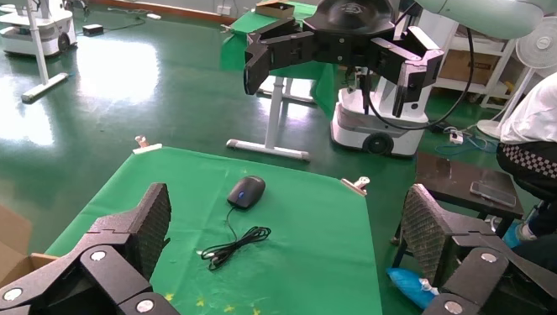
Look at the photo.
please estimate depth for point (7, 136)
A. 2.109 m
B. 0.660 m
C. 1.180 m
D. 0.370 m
A
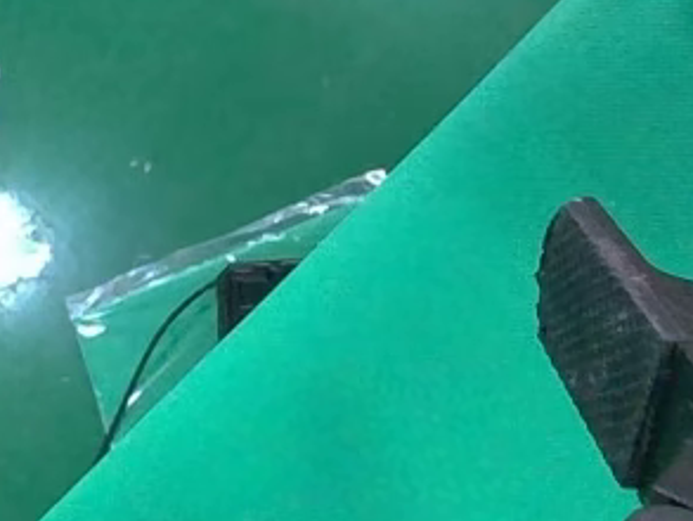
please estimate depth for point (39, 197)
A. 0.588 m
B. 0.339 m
B
